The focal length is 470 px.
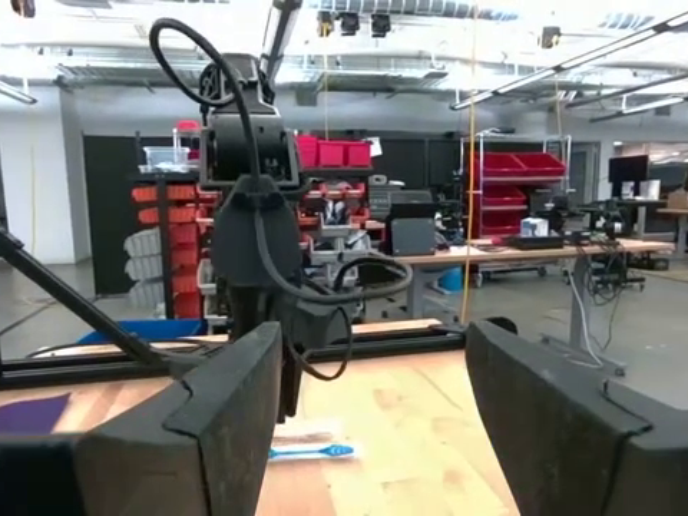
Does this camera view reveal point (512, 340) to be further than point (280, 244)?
No

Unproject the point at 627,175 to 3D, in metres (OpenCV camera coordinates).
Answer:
(2.947, -0.857, 4.906)

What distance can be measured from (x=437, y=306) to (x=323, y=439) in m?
3.634

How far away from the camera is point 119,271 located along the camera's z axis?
167.93 inches

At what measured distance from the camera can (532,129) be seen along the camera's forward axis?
5.544m

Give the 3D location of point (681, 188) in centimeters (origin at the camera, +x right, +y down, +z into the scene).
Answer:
(381.7, -78.5, 533.8)

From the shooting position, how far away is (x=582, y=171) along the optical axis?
549.4cm

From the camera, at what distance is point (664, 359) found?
2986 millimetres

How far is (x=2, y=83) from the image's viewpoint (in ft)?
15.372

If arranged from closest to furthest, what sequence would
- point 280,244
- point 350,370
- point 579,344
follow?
point 280,244, point 350,370, point 579,344

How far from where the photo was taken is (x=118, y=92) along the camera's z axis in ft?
16.603

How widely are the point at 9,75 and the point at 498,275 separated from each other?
225.04 inches

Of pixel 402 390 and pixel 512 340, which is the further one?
pixel 402 390

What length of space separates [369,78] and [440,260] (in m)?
3.527

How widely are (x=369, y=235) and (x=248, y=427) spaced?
8.025 feet

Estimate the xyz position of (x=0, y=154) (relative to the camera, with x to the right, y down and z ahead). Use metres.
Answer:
(-3.717, -1.123, 4.832)

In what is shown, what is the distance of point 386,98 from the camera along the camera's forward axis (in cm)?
533.5

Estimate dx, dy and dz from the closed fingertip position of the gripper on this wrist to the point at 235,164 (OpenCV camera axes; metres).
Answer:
(-0.095, -0.095, 0.265)

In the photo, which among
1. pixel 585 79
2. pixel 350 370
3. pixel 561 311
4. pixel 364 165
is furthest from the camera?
pixel 585 79

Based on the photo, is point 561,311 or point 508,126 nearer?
point 561,311

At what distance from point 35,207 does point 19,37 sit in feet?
5.573

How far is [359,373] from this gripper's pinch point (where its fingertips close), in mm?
583

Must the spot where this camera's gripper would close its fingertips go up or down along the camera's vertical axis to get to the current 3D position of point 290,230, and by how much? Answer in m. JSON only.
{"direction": "up", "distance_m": 0.038}

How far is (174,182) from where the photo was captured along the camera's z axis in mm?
2482

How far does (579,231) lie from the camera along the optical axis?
2824mm

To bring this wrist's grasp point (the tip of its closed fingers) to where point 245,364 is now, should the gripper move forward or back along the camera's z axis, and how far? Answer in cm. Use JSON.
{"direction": "back", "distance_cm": 3.0}

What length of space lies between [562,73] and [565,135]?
0.693 m
